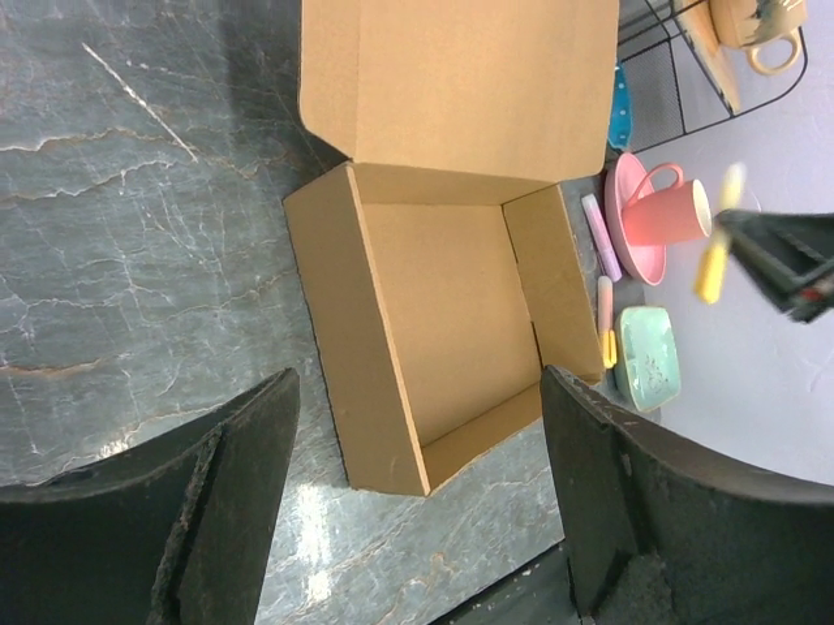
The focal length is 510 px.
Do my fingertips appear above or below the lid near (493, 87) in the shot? below
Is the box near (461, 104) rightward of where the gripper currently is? yes
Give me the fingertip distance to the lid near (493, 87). 0.267 m
